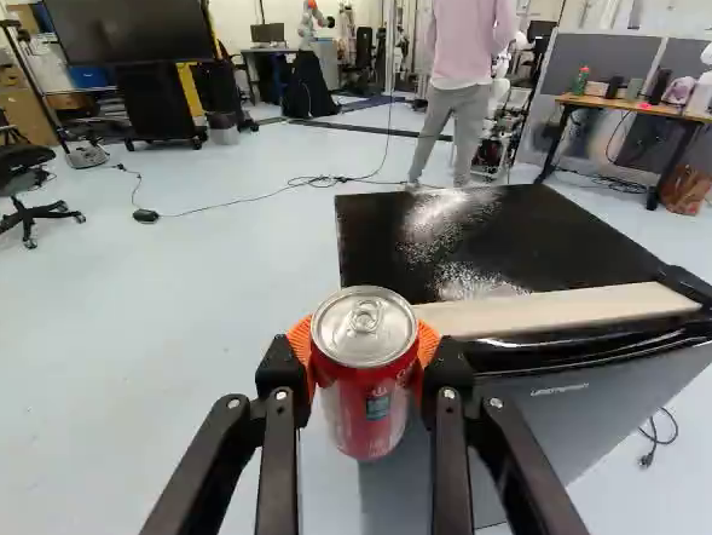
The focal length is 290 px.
Measured from the camera, the spot at pixel (678, 177) is seven feet away.
The depth of the spot at pixel (128, 383) is four feet.
Comparing the spot at pixel (174, 131) and the spot at pixel (150, 254), the smaller distance from the camera belongs to the spot at pixel (150, 254).
As for the spot at pixel (122, 403) and the spot at pixel (73, 157), the farther away is the spot at pixel (73, 157).
From the viewpoint of this photo, the spot at pixel (302, 151) is twelve feet away.
